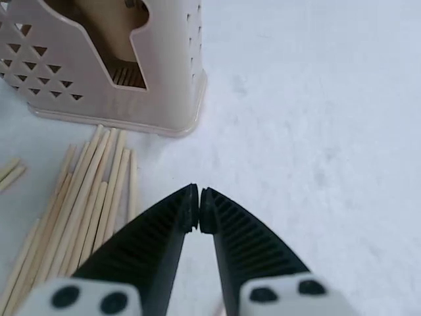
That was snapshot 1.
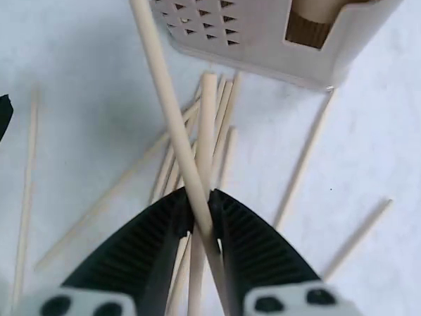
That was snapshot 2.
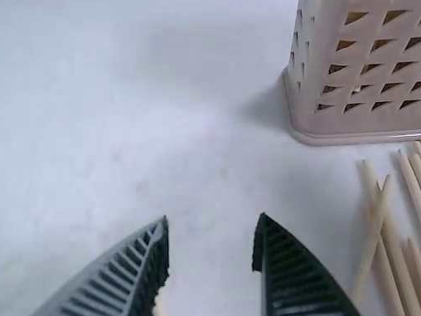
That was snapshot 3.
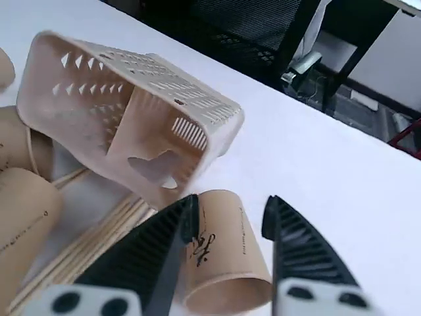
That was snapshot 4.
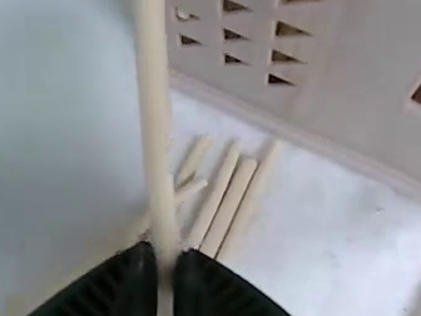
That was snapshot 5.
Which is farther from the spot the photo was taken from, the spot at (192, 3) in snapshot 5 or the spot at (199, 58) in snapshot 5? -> Seen from the camera, of the spot at (192, 3) in snapshot 5 and the spot at (199, 58) in snapshot 5 the further one is the spot at (199, 58) in snapshot 5.
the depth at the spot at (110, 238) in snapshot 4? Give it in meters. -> The spot at (110, 238) in snapshot 4 lies at roughly 0.258 m from the camera.
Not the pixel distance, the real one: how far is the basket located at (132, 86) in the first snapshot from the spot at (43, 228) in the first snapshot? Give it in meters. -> The 3D distance between the basket located at (132, 86) in the first snapshot and the spot at (43, 228) in the first snapshot comes to 0.113 m.
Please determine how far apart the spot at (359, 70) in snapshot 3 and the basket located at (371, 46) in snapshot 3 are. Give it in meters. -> distance from the spot at (359, 70) in snapshot 3 to the basket located at (371, 46) in snapshot 3 is roughly 0.016 m
